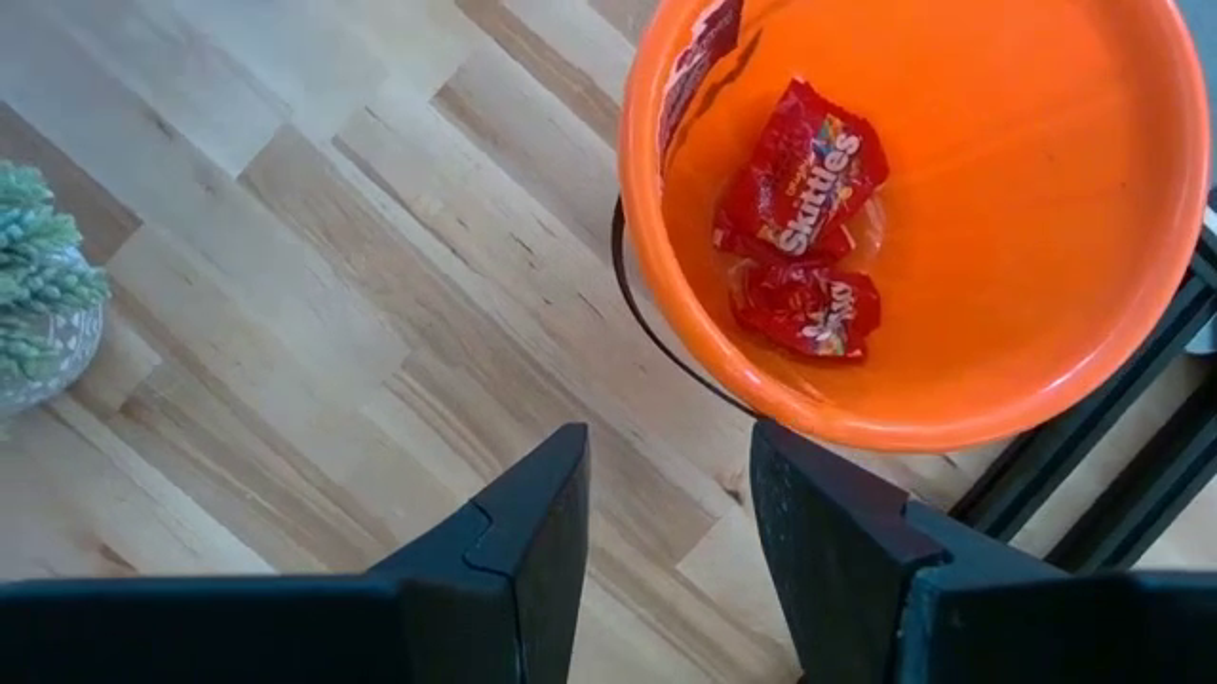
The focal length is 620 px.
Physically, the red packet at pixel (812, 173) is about 7.5 centimetres in length.
